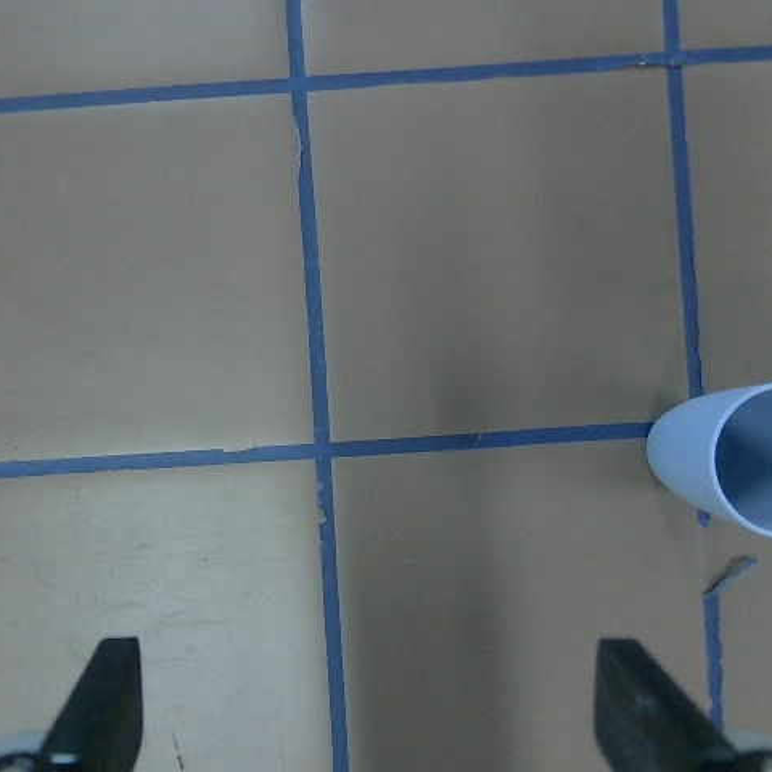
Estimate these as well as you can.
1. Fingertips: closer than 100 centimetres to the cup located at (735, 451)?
Yes.
